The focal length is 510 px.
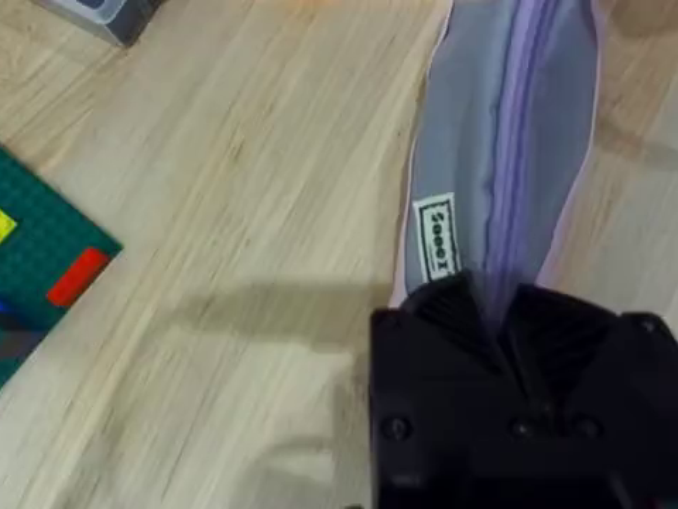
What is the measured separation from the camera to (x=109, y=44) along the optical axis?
0.980ft

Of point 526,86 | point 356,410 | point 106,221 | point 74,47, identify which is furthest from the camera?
point 74,47

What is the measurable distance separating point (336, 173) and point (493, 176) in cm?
11.5

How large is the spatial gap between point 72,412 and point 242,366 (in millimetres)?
86

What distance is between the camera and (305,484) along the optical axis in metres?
0.25

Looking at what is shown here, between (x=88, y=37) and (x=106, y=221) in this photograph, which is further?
(x=88, y=37)

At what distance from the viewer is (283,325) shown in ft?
0.87

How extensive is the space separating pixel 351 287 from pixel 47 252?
0.16 m

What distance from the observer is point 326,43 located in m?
0.29

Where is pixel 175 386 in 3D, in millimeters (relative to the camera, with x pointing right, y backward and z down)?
(-82, -261, 66)

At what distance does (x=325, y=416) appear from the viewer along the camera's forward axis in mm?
256

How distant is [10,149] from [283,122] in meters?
0.15

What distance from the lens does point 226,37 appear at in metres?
0.30

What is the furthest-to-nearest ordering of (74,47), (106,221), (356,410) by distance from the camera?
(74,47)
(106,221)
(356,410)

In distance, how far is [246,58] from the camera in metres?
0.29

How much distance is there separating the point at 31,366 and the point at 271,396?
0.12 meters

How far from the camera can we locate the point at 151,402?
260 mm

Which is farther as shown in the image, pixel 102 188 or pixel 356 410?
pixel 102 188

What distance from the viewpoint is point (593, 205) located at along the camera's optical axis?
270mm

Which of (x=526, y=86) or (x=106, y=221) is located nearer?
(x=526, y=86)

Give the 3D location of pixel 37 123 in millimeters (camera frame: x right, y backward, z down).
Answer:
(-165, -291, -72)

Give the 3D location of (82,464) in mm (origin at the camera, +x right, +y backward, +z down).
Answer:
(-125, -256, 103)

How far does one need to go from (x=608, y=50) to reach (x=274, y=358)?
251 millimetres
